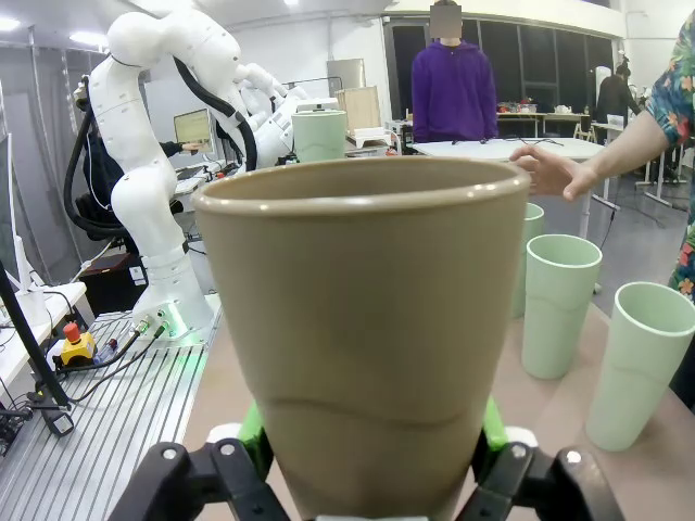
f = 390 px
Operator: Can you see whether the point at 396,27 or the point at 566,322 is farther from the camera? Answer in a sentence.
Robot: From the camera's viewpoint, the farther of the point at 396,27 and the point at 566,322 is the point at 396,27.
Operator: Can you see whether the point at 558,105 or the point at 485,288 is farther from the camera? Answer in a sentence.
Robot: From the camera's viewpoint, the farther of the point at 558,105 and the point at 485,288 is the point at 558,105.
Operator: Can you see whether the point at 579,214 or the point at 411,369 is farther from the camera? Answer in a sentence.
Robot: From the camera's viewpoint, the farther of the point at 579,214 and the point at 411,369 is the point at 579,214.
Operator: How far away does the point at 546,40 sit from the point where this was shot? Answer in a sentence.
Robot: The z-distance from the camera to the point at 546,40 is 16.6 ft.
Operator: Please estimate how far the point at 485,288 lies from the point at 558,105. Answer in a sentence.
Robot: The point at 485,288 and the point at 558,105 sit about 23.9 ft from each other.
